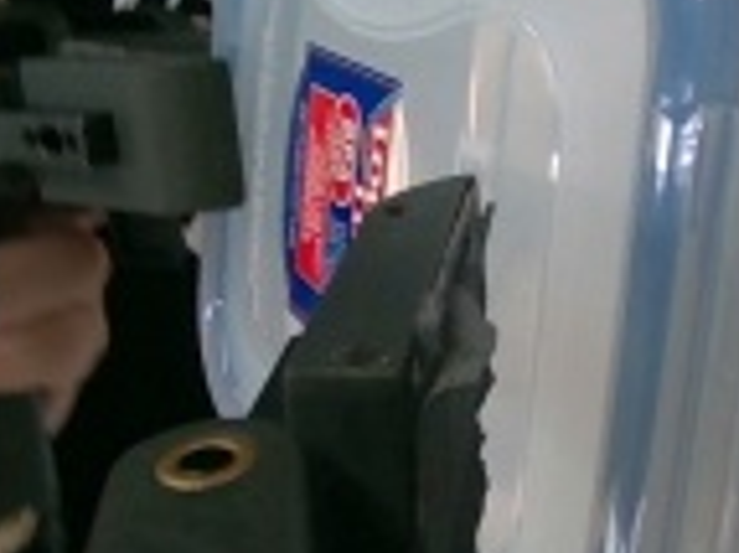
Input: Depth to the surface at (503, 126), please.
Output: It's 112 mm away.
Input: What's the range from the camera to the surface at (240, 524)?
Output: About 64 mm from the camera.
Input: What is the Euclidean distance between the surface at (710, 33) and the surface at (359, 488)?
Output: Just about 43 mm.
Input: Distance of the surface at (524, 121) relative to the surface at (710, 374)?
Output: I'd say 32 mm.
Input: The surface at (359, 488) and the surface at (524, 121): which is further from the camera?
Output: The surface at (524, 121) is deeper.
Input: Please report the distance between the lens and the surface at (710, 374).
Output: About 88 mm from the camera.
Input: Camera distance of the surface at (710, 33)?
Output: Close to 83 mm.
